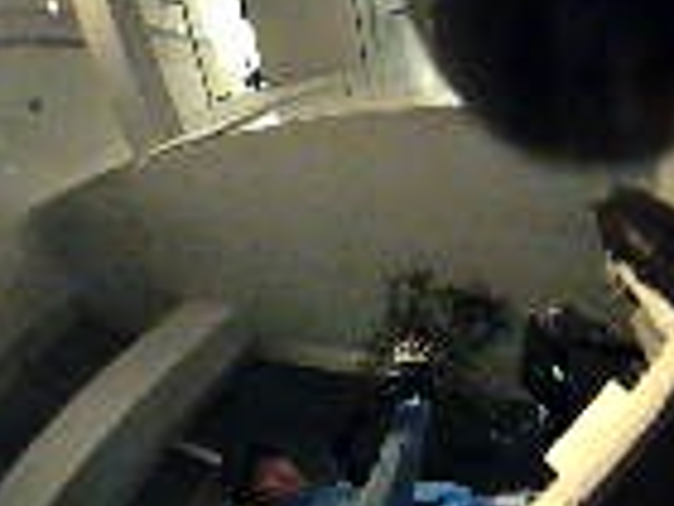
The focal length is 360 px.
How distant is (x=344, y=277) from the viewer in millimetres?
2469

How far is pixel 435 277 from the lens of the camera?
2142 mm

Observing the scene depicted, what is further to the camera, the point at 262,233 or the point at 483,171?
the point at 262,233

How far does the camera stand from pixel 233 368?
308.3cm

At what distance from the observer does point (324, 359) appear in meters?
2.991

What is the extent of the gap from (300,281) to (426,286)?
0.939 meters

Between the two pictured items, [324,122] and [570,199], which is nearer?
[570,199]

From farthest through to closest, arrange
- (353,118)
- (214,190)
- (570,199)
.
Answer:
(214,190), (353,118), (570,199)

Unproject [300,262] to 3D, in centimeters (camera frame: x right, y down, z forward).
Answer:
(-24.7, 5.9, 257.8)

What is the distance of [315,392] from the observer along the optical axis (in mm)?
2864

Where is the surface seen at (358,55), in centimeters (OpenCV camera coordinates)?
(10.7, -183.7, 334.7)

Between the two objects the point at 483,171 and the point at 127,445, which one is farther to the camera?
the point at 127,445

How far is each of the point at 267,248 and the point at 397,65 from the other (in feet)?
6.824

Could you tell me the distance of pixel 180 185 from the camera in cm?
272.2

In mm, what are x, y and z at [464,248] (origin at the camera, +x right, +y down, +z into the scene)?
(692, -47, 1967)

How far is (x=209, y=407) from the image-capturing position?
2834mm

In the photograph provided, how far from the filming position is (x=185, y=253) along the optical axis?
3081 mm

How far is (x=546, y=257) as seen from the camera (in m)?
1.747

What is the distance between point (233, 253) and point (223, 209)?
1.131 feet

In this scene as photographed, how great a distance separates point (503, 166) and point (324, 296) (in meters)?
1.500

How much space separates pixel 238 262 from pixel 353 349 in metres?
1.097

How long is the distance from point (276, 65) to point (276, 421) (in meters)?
3.306

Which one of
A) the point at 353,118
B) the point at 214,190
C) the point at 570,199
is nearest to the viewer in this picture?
the point at 570,199
